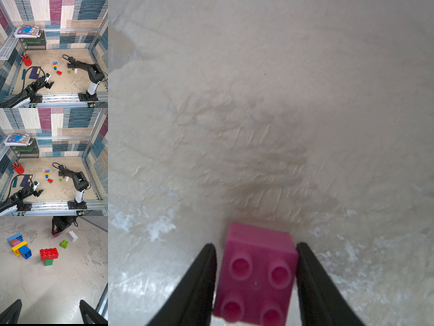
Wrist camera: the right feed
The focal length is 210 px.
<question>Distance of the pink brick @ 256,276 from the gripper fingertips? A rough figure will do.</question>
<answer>1 centimetre</answer>
